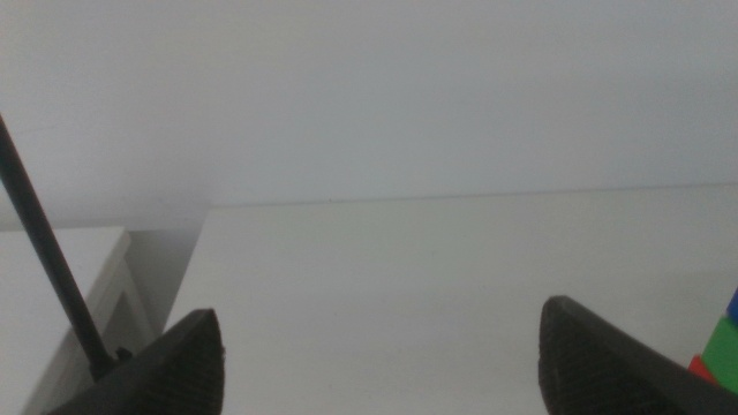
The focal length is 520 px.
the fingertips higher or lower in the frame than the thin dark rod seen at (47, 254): Lower.
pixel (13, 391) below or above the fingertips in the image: Below.
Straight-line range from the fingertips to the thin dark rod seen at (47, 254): 426 mm.
